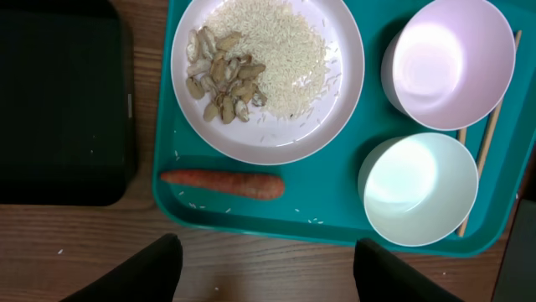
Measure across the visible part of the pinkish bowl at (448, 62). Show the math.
Physical size ≈ 11.4 cm
Opposite edges: (407, 24), (497, 102)
Size in the image = √((497 - 407)² + (102 - 24)²) = 119 px
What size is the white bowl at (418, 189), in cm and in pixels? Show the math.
Physical size ≈ 11.6 cm
Opposite edges: (408, 136), (431, 244)
Size in the image = √((431 - 408)² + (244 - 136)²) = 110 px
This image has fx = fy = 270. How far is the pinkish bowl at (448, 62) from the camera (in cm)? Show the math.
Distance = focal length · physical size / size in the image = 270 · 11.4 / 119 = 25.9 cm
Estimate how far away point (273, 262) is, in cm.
32.8
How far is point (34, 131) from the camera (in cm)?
27.2
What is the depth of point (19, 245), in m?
0.296
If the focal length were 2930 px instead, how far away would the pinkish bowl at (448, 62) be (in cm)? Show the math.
Distance = focal length · physical size / size in the image = 2930 · 11.4 / 119 = 280.7 cm
